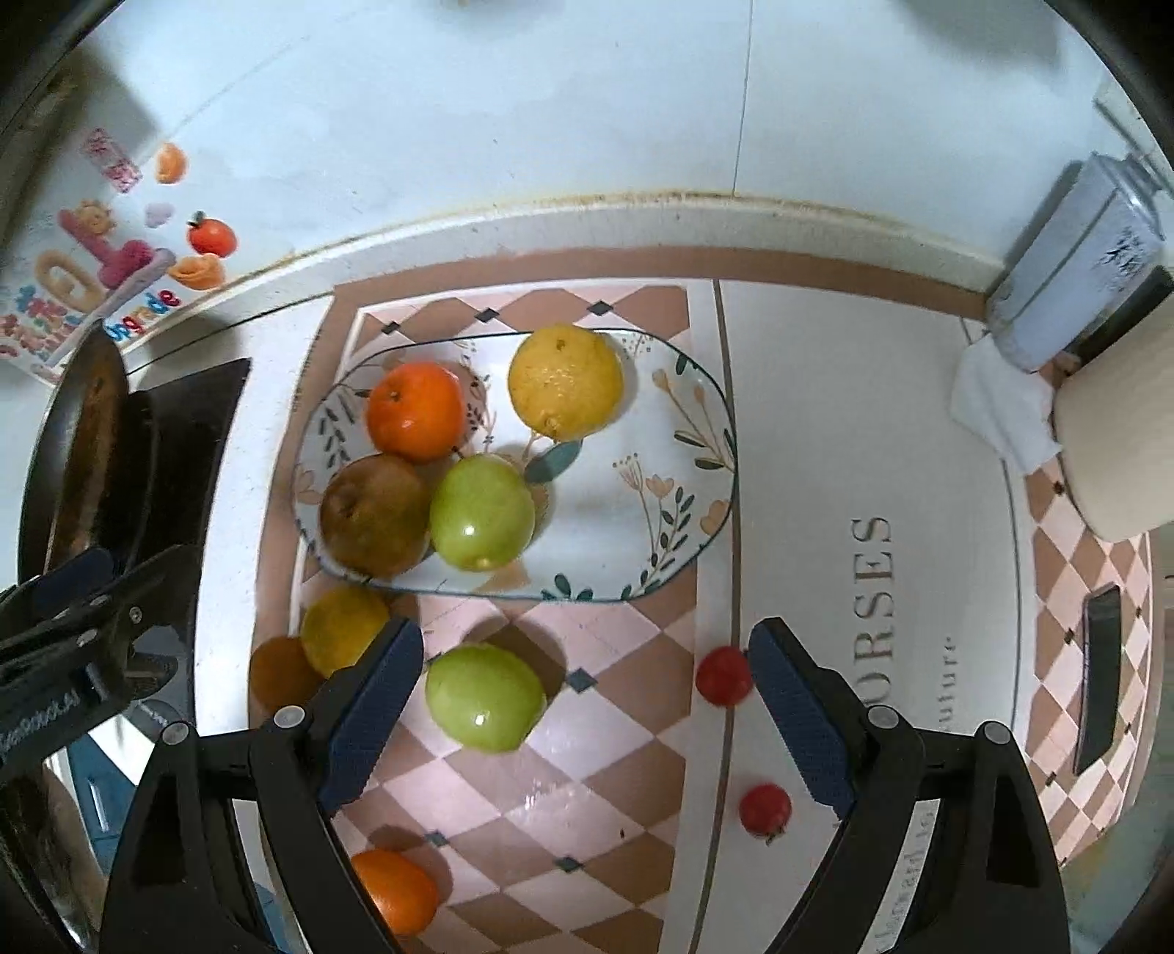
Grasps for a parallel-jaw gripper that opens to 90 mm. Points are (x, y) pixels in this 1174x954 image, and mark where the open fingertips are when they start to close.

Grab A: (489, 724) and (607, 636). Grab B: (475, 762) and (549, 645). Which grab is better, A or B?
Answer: B

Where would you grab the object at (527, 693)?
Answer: [[461, 626], [529, 762]]

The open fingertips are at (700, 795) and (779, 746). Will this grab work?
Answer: No

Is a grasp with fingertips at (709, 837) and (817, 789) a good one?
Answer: Yes

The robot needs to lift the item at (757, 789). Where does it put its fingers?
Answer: [[722, 827], [798, 778]]

